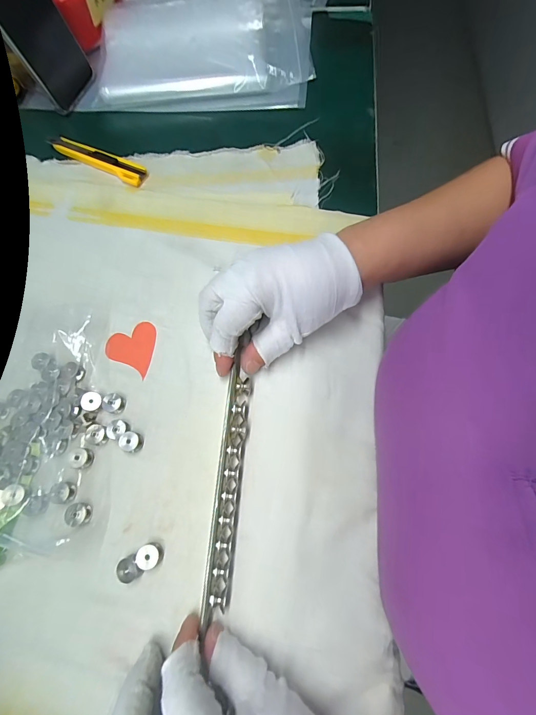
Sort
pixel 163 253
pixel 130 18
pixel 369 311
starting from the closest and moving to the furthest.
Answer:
pixel 369 311, pixel 163 253, pixel 130 18

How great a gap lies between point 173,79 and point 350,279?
34.2cm

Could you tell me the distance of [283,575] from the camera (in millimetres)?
215

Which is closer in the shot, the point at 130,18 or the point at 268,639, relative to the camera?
the point at 268,639

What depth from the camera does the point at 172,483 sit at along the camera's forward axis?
0.242 metres

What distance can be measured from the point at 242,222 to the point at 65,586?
317 millimetres

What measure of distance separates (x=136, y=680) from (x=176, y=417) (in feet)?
0.492

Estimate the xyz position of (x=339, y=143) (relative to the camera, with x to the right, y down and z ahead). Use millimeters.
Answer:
(77, -229, 357)

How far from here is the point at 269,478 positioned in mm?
238

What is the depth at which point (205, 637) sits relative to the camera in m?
0.199

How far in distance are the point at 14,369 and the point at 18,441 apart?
62 millimetres

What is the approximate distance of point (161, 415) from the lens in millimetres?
259

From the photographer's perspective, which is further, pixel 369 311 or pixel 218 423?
pixel 369 311

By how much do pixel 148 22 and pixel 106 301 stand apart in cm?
37.5

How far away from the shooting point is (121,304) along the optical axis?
295mm

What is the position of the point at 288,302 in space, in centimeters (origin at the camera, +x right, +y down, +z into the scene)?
(1.4, -3.8, 22.8)

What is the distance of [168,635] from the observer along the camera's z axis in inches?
8.21

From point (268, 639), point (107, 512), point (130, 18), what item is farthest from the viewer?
point (130, 18)

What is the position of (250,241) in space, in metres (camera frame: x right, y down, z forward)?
(-0.016, -0.108, 0.313)

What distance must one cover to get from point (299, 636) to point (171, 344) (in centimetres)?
21.9

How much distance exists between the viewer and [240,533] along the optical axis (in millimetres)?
228

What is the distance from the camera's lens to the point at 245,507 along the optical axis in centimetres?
23.3

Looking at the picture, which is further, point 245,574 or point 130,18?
point 130,18
